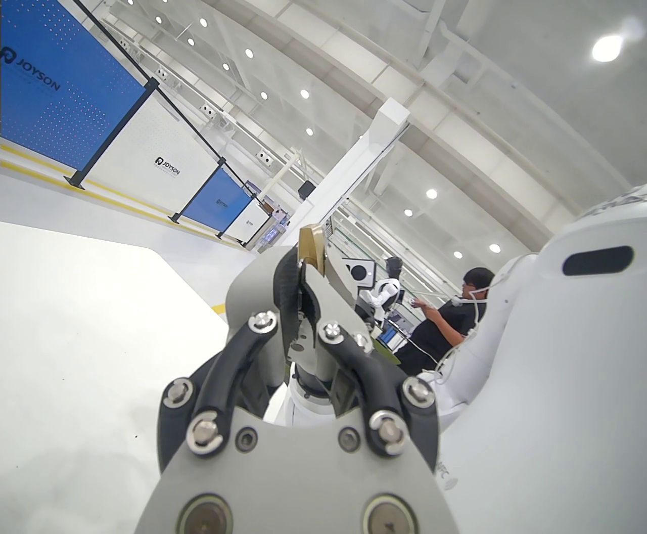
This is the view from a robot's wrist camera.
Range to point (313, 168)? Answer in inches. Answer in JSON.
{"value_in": 260.3}

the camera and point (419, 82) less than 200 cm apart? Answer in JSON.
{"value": false}

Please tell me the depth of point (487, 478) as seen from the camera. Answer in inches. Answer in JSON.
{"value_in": 6.6}

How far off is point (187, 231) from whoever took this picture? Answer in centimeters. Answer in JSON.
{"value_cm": 344.5}

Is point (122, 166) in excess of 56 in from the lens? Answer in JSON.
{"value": true}

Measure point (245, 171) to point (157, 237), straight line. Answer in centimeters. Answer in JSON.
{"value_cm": 461.0}

